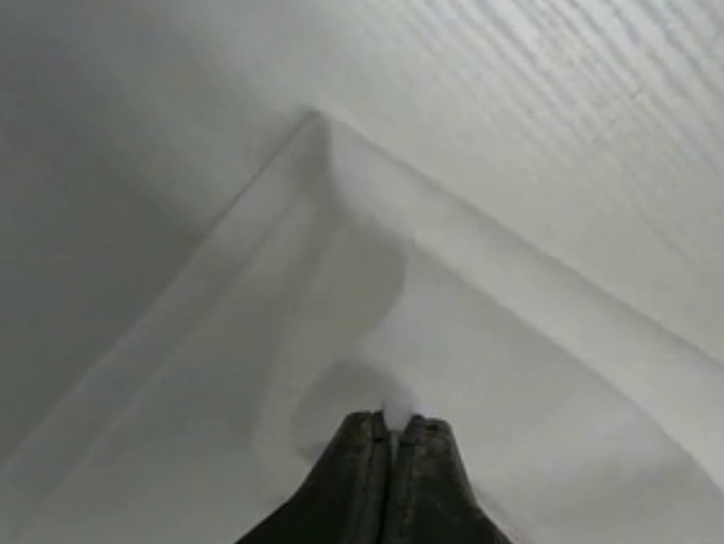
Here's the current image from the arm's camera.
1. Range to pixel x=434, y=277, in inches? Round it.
roughly 8 in
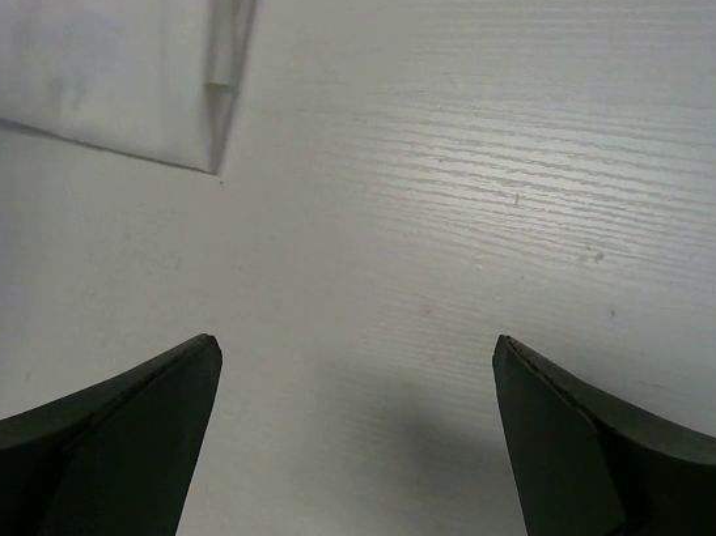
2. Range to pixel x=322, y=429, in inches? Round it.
roughly 10 in
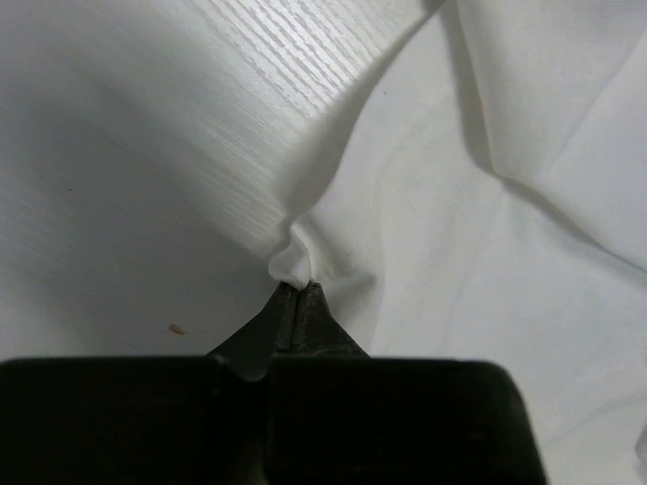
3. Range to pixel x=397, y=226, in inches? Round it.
roughly 6 in
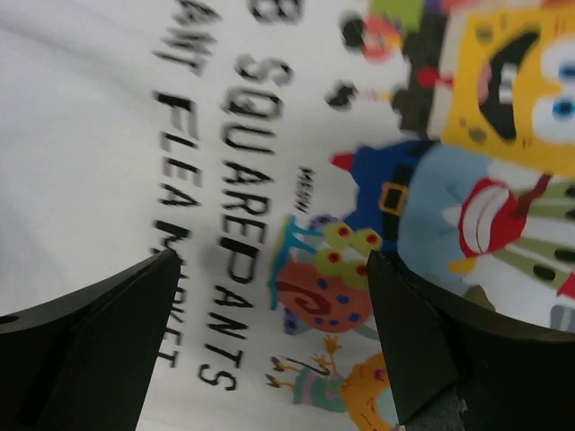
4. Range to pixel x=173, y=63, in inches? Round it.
roughly 6 in
